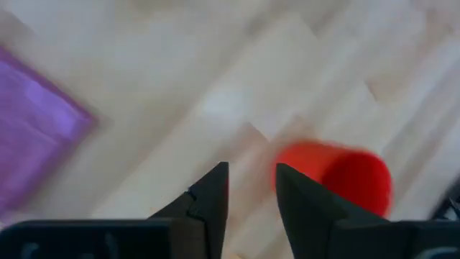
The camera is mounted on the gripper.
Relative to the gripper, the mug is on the right.
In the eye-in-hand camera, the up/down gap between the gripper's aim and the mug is 79 mm down.
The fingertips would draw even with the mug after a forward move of 128 mm.
